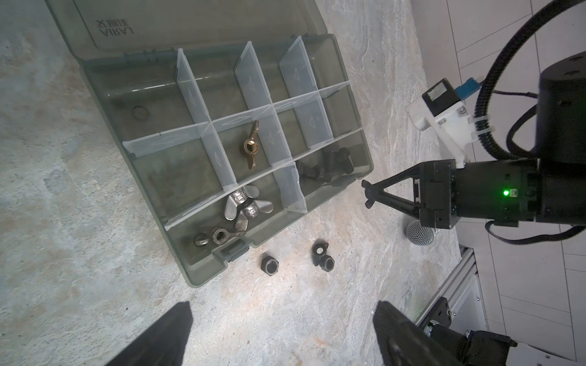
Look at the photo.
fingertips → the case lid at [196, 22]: 12.1 in
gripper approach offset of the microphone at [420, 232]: 11.1 in
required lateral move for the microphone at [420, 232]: right
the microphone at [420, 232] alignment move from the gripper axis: right: 11.4 in; down: 6.7 in
